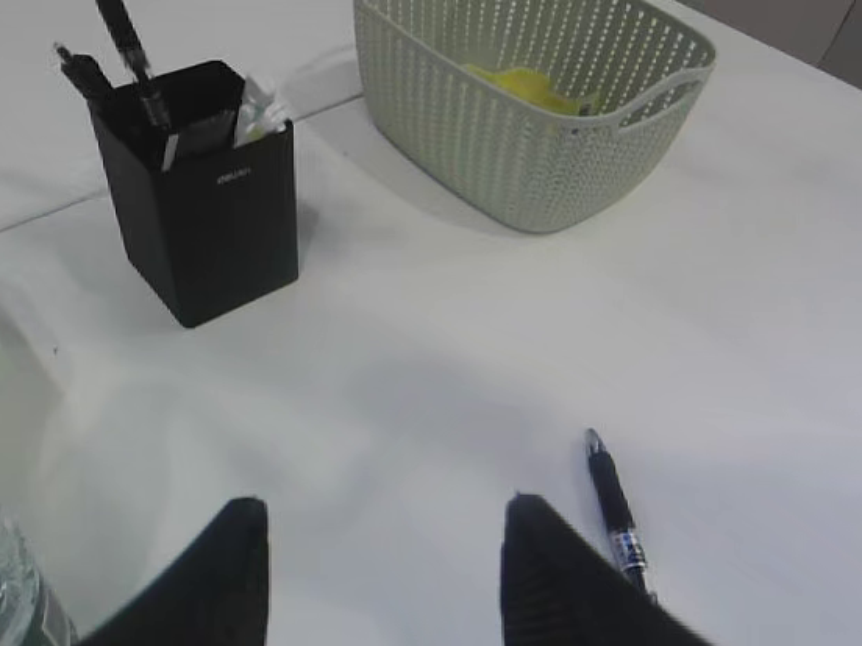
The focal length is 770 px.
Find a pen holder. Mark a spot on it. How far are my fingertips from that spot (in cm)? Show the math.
Where the fingertips would meet: at (385, 551), depth ≈ 12.0 cm
Pen holder: at (208, 225), depth ≈ 37.9 cm
Forward = object depth - fingertip depth = 37.9 - 12.0 = 25.9 cm
Right of the fingertips ≈ -8.2 cm
Down from the fingertips ≈ -9.3 cm
Total distance = sqrt(forward^2 + right^2 + down^2) = sqrt(25.9^2 + (-8.2)^2 + (-9.3)^2) = 28.7 cm
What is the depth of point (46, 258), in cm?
45.3
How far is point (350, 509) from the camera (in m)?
0.351
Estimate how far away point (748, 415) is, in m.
0.398
